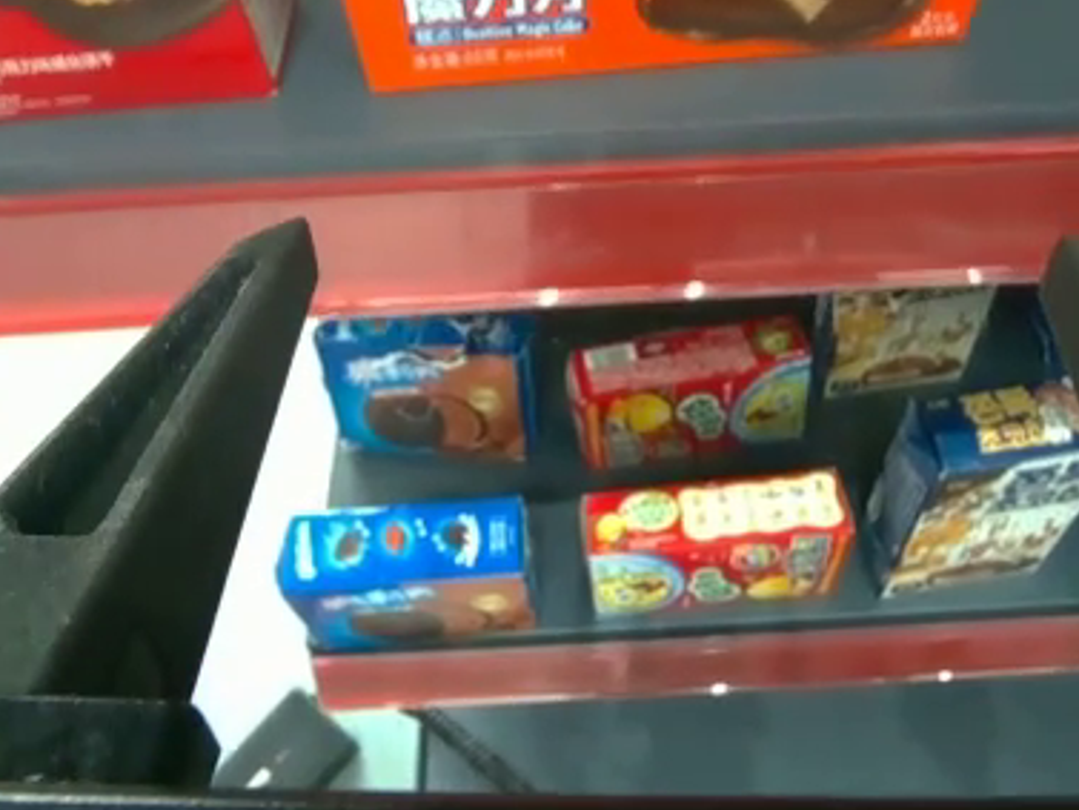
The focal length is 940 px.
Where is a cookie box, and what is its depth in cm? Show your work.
Pixel: (404, 576)
Edge pixels: (282, 586), (527, 565)
Apparent size = sqrt((527 - 282)^2 + (586 - 565)^2) = 246 px
Actual size ≈ 14.2 cm
Depth = focal length * actual size / apparent size = 940 * 14.2 / 246 = 54.3 cm
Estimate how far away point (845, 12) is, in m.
0.262
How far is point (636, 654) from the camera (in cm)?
58.7
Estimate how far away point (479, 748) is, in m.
0.905
